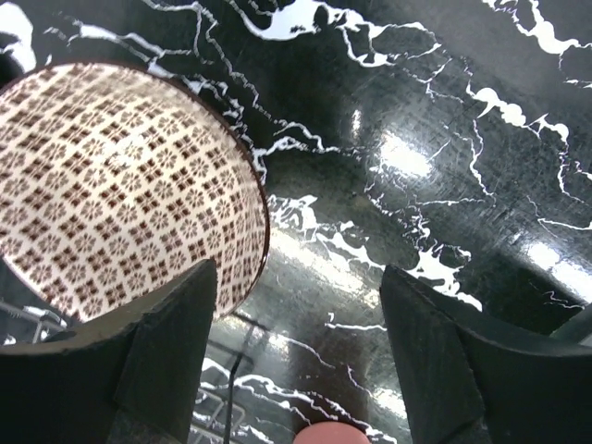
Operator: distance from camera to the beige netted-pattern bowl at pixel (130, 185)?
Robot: 18.7 centimeters
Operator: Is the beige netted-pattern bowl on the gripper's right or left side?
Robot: left
